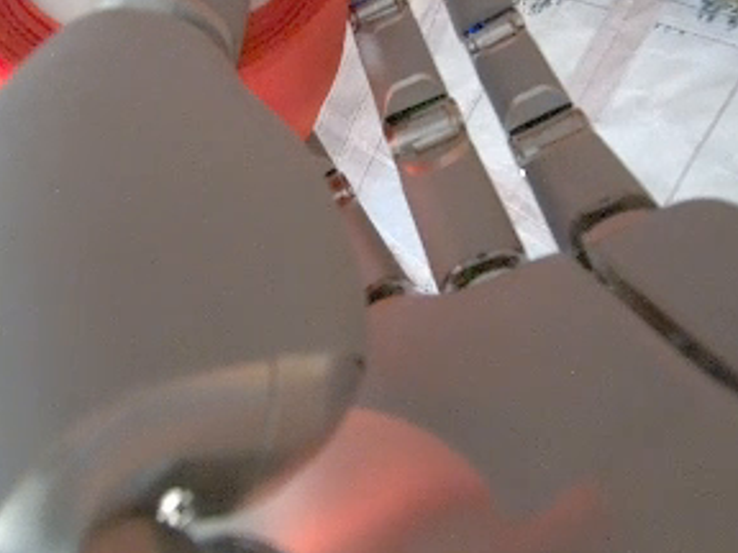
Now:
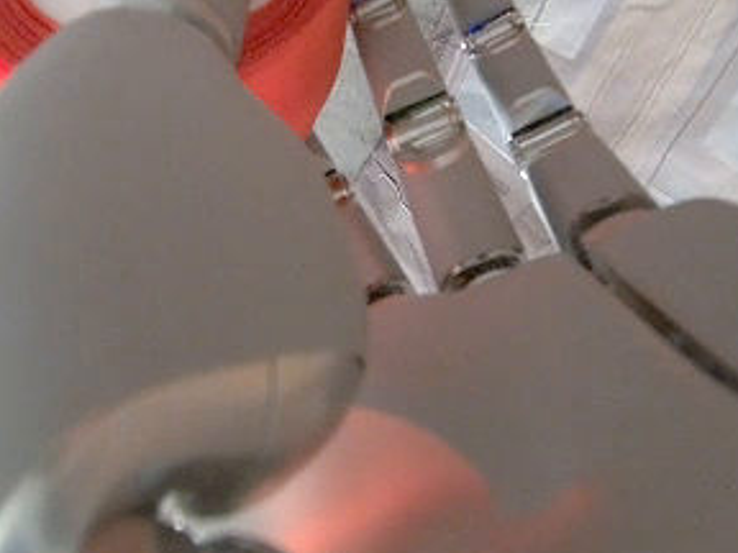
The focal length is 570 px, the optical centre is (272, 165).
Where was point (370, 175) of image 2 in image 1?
hidden
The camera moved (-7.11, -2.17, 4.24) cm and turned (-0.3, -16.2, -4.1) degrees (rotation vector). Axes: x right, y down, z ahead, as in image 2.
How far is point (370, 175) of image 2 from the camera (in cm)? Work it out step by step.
In image 1: hidden, so can't triangulate
Depth ≈ 108.4 cm
